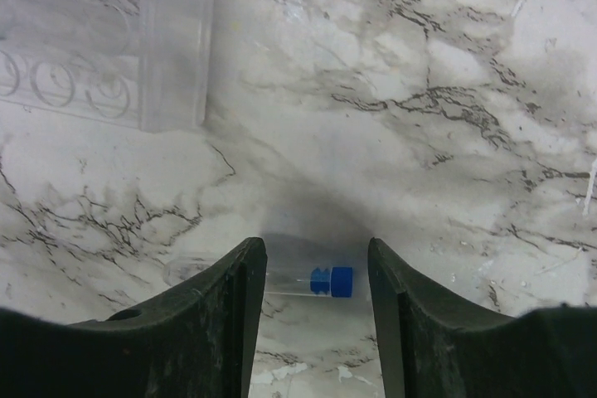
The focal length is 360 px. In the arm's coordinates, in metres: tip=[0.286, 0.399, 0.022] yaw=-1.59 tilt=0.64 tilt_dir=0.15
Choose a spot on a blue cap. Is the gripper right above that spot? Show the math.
Blue cap: pixel (342, 273)
Where the gripper would land: (317, 242)
Error right in the image ≈ 0.010 m
Error up in the image ≈ -0.013 m
Image right, in the arm's axes = (cos(yaw), sin(yaw)) = (cos(-1.59), sin(-1.59)) = (-0.019, -1.000)
Image up, in the arm's axes = (-sin(yaw), cos(yaw)) = (1.000, -0.019)
Move = error right × image right + error up × image up = 0.010 × (-0.019, -1.000) + (-0.013) × (1.000, -0.019) = (-0.013, -0.010) m
New position = tip + move = (0.286, 0.399) + (-0.013, -0.010) = (0.273, 0.389) m
Distance to move = √((-0.013)² + (-0.010)²) = 0.016 m
Lined up (within 0.02 m)? 0.016 < 0.02, so yes
